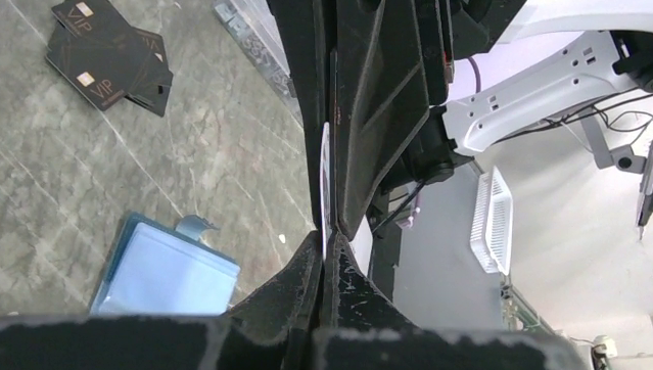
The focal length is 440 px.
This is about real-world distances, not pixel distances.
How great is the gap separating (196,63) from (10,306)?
276 mm

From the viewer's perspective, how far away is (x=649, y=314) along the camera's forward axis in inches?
78.89

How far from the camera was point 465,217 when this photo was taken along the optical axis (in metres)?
0.88

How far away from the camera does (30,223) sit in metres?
0.30

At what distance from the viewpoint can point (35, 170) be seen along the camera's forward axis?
0.31 meters

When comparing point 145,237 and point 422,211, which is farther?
point 422,211

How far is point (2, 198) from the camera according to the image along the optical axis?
0.947 ft

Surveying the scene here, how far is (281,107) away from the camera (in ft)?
1.77

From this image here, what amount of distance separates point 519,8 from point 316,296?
0.905ft

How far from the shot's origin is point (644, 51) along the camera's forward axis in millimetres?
384

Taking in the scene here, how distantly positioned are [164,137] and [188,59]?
9.9 cm

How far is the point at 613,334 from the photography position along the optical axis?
2105 millimetres

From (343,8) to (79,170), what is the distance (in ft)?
0.88

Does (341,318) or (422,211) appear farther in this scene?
(422,211)

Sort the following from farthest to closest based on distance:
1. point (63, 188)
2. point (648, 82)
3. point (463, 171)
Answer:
point (463, 171), point (648, 82), point (63, 188)

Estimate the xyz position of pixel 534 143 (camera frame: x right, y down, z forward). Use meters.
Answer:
(0.565, -0.112, 1.166)

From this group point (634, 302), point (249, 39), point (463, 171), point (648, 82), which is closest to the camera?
point (648, 82)

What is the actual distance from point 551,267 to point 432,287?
50.05 inches

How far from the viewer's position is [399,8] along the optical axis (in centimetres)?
16.4

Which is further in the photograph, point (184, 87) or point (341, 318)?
point (184, 87)

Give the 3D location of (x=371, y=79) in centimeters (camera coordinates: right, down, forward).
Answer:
(1.7, -3.9, 16.5)

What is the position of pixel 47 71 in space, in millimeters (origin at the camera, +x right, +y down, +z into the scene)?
(-208, -85, 338)

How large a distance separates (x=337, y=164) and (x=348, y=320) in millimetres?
77
